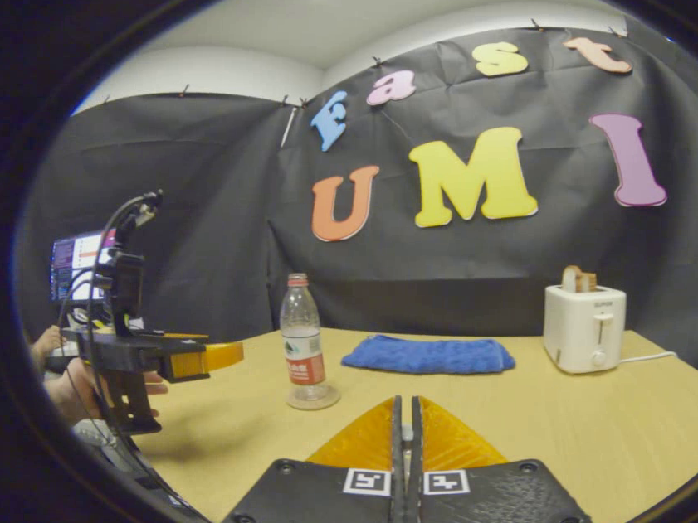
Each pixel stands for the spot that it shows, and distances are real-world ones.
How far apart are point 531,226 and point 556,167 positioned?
0.645 ft

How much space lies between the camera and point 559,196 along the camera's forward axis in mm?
460

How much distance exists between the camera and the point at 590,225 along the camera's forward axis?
15.98 inches

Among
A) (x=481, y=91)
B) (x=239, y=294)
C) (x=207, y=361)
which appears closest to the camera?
(x=207, y=361)

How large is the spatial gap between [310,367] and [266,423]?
124 millimetres

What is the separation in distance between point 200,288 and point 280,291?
365 mm

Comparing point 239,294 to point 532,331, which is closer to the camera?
point 532,331

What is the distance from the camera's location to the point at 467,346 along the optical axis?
0.501 metres

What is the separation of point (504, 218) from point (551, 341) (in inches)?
14.25

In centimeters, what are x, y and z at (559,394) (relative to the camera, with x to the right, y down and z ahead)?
(29.0, 21.8, 23.9)

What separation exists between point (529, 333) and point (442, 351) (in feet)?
0.833

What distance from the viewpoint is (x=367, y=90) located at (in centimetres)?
96.0

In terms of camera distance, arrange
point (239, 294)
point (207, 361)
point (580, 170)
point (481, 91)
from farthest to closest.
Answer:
point (239, 294)
point (481, 91)
point (580, 170)
point (207, 361)

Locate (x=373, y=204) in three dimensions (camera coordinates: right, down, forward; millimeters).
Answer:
(76, -216, 857)

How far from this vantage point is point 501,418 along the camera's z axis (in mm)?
233

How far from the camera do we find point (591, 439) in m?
0.121

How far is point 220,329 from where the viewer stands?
1010 mm

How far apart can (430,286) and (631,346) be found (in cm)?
55.9

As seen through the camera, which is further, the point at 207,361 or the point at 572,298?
the point at 572,298

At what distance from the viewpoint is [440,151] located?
0.707 m

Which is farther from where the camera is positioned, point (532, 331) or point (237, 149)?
point (237, 149)

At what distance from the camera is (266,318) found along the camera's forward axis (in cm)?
112.8

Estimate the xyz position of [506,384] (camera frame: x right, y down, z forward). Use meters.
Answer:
(0.242, 0.224, 0.323)
